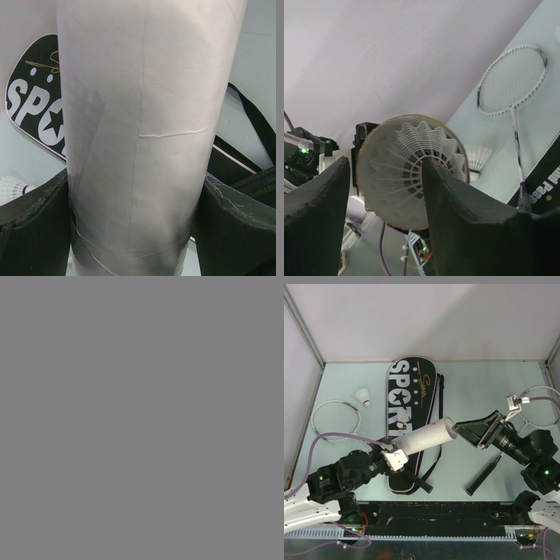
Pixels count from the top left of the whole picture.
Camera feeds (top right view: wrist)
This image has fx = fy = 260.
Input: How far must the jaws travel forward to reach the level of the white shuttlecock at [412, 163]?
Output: 1.1 cm
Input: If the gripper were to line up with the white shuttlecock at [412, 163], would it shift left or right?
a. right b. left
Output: a
